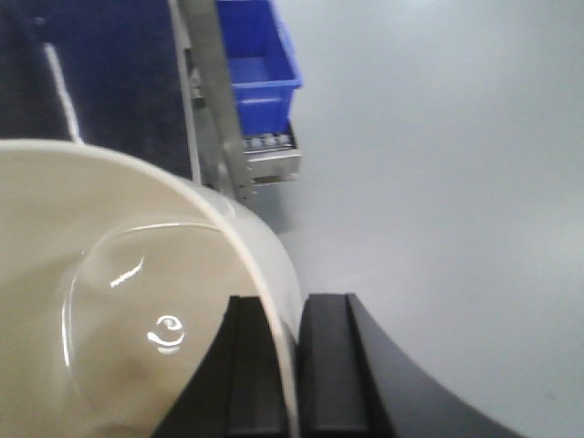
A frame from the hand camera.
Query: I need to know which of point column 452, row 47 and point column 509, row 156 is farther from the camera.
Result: point column 452, row 47
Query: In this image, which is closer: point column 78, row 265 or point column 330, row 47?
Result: point column 78, row 265
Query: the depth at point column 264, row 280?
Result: ~0.10 metres
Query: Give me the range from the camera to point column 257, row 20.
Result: ~1.15 metres
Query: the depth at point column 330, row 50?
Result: ~1.60 metres
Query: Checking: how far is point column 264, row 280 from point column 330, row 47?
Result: ~1.62 metres
